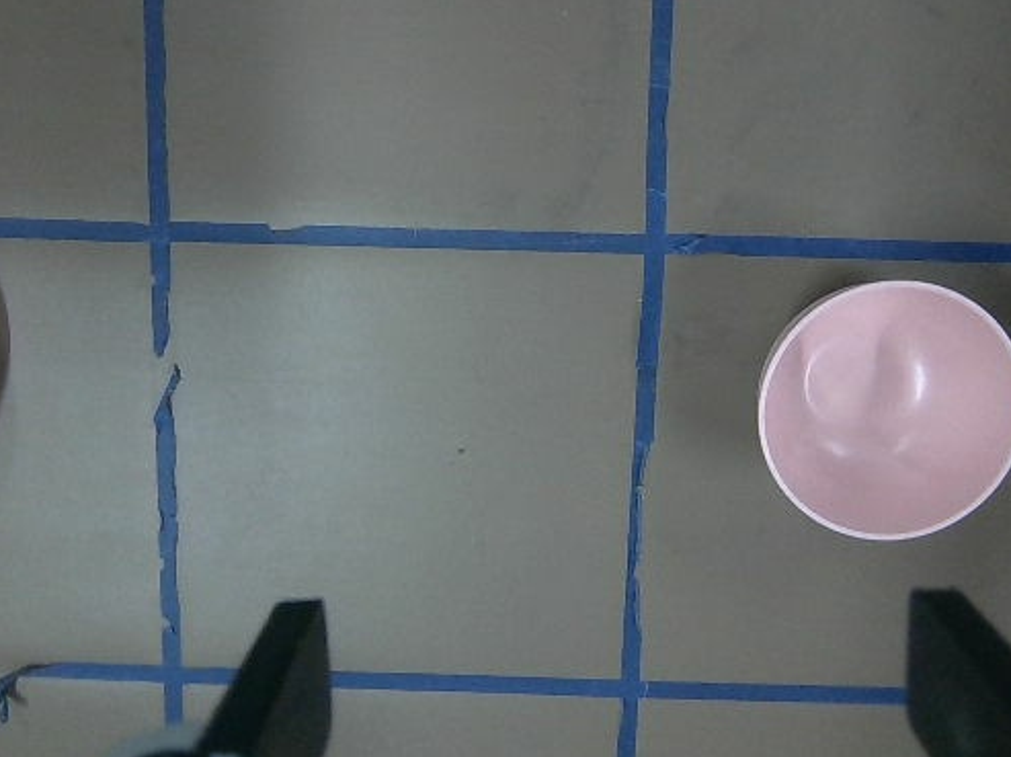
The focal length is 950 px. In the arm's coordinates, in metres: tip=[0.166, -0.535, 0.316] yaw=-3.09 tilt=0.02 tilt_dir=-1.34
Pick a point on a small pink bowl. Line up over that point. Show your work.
Small pink bowl: pixel (891, 409)
Going straight down, the gripper lands at: (573, 334)
Error right in the picture: about 0.158 m
Error up in the picture: about -0.041 m
Picture right, in the arm's axes = (cos(yaw), sin(yaw)) = (cos(-3.09), sin(-3.09)) = (-0.999, -0.052)
Picture up, in the arm's axes = (-sin(yaw), cos(yaw)) = (0.052, -0.999)
Move = error right * picture right + error up * picture up = 0.158 * (-0.999, -0.052) + (-0.041) * (0.052, -0.999) = (-0.160, 0.033) m
Goal = tip + move = (0.166, -0.535) + (-0.160, 0.033) = (0.006, -0.502) m
Length of the move = sqrt((-0.160)^2 + 0.033^2) = 0.163 m
Lined up before the move (within 0.02 m)? 0.163 >= 0.02, so no
